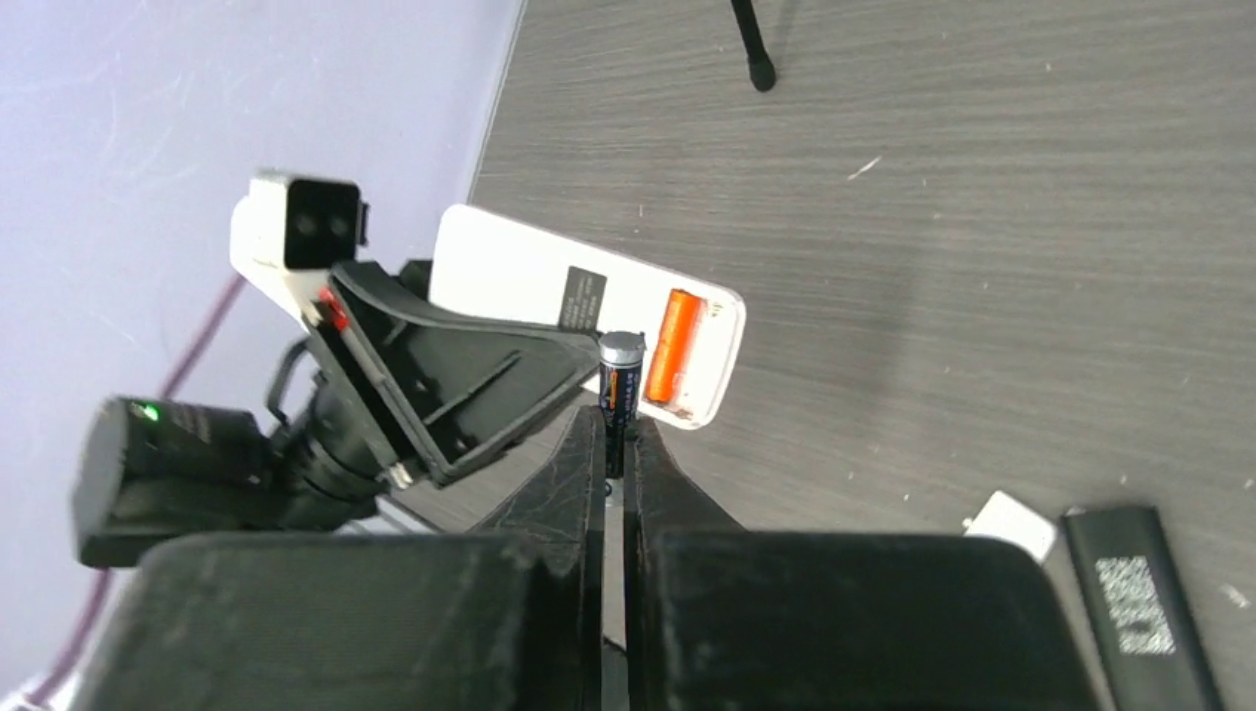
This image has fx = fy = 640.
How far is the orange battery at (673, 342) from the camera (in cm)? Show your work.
Actual span: about 4.2 cm
Edge pixels: (657, 401), (688, 293)
Span in pixels = sqrt((688 - 657)^2 + (401 - 293)^2) = 112 px
Distance = focal length * actual span / span in pixels = 640 * 4.2 / 112 = 24.0 cm
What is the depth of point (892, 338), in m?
0.397
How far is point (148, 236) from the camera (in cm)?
55.6
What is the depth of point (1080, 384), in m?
0.332
